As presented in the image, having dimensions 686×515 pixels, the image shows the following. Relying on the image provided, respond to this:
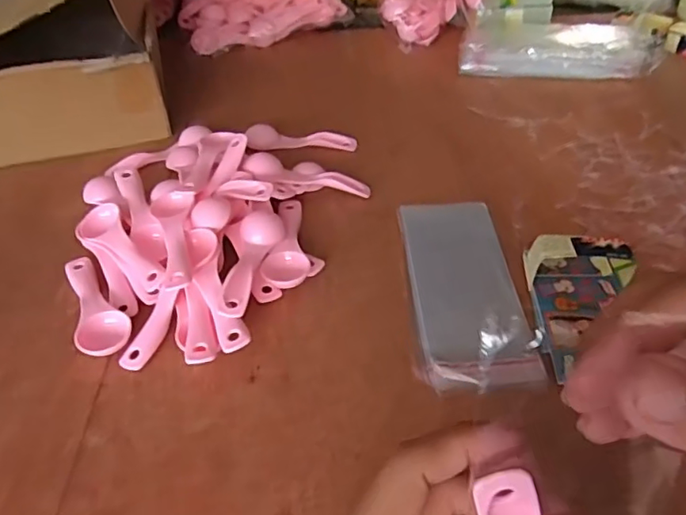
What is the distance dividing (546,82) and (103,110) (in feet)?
1.613

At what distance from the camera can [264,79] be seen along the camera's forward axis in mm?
729

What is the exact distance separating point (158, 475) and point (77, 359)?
0.114 metres

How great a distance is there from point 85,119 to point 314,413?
0.408 m

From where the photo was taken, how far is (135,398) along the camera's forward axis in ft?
1.239

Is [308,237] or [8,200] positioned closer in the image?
[308,237]

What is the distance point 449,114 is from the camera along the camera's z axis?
0.631 m

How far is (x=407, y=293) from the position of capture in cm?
43.2

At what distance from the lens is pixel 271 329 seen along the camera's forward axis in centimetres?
41.5

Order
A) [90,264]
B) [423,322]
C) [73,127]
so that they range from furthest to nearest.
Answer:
1. [73,127]
2. [90,264]
3. [423,322]

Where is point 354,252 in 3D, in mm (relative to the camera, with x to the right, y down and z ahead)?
(9, -4, 467)

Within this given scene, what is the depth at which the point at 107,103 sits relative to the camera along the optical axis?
1.884 feet

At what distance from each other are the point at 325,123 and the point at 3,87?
316mm

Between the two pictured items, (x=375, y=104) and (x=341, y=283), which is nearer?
(x=341, y=283)

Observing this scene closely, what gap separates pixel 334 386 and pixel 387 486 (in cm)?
18.8

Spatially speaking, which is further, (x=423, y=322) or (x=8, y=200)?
(x=8, y=200)

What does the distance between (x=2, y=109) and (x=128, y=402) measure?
1.155ft

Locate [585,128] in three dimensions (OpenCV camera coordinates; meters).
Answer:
(0.254, -0.135, 0.599)

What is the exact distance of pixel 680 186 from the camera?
1.684ft

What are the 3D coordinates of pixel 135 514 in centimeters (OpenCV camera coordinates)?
(-11.6, 14.4, 32.1)

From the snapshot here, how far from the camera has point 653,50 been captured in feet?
2.171

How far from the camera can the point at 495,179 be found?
21.10 inches

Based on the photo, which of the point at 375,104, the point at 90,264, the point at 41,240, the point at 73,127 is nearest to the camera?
the point at 90,264
